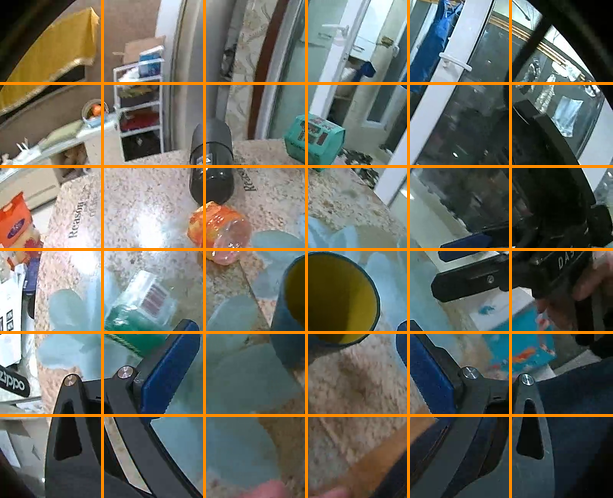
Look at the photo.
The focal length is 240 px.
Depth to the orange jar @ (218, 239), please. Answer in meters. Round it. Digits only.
0.24
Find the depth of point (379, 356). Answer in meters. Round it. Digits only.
0.27
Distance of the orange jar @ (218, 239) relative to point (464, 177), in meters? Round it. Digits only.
1.66
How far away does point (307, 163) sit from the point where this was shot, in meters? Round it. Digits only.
0.47
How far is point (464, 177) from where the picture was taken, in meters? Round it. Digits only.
1.26
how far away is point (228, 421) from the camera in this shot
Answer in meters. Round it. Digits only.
0.18
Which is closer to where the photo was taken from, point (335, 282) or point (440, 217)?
point (335, 282)
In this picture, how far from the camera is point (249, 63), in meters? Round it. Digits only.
1.09
